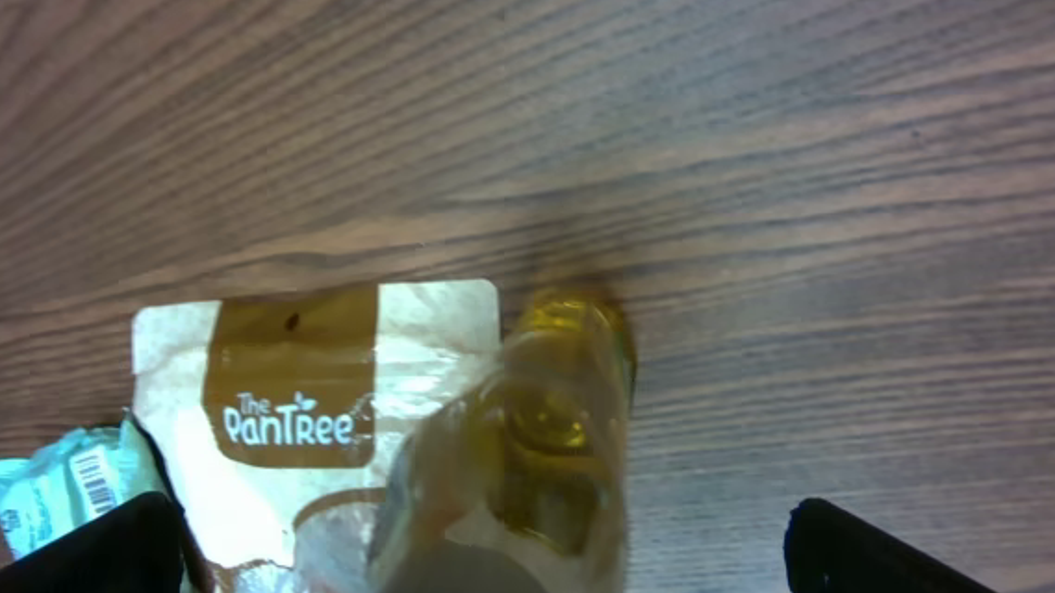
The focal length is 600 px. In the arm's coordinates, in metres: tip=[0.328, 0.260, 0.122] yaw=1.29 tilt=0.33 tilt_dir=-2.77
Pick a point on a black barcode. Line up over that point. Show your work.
Black barcode: at (86, 466)
Going straight down, the gripper lands at: (497, 527)
Error right in the picture: about -0.193 m
Error up in the picture: about -0.055 m (as if seen from straight overhead; perspective puts the point's pixel above the landing spot)
Picture right, in the arm's axes = (cos(yaw), sin(yaw)) = (cos(1.29), sin(1.29)) = (0.277, 0.961)
Picture up, in the arm's axes = (-sin(yaw), cos(yaw)) = (-0.961, 0.277)
Move = error right * picture right + error up * picture up = -0.193 * (0.277, 0.961) + (-0.055) * (-0.961, 0.277) = (-0.001, -0.201) m
New position = tip + move = (0.328, 0.260) + (-0.001, -0.201) = (0.327, 0.059) m
Distance to move = sqrt((-0.001)^2 + (-0.201)^2) = 0.201 m
Lined up before the move (within 0.02 m)? 0.201 >= 0.02, so no
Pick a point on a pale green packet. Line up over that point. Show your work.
Pale green packet: at (56, 488)
Going straight down, the gripper lands at: (497, 527)
Error right in the picture: about -0.205 m
Error up in the picture: about -0.064 m (as if seen from straight overhead; perspective puts the point's pixel above the landing spot)
Picture right, in the arm's axes = (cos(yaw), sin(yaw)) = (cos(1.29), sin(1.29)) = (0.277, 0.961)
Picture up, in the arm's axes = (-sin(yaw), cos(yaw)) = (-0.961, 0.277)
Move = error right * picture right + error up * picture up = -0.205 * (0.277, 0.961) + (-0.064) * (-0.961, 0.277) = (0.005, -0.215) m
New position = tip + move = (0.328, 0.260) + (0.005, -0.215) = (0.333, 0.045) m
Distance to move = sqrt(0.005^2 + (-0.215)^2) = 0.215 m
Lined up before the move (within 0.02 m)? 0.215 >= 0.02, so no
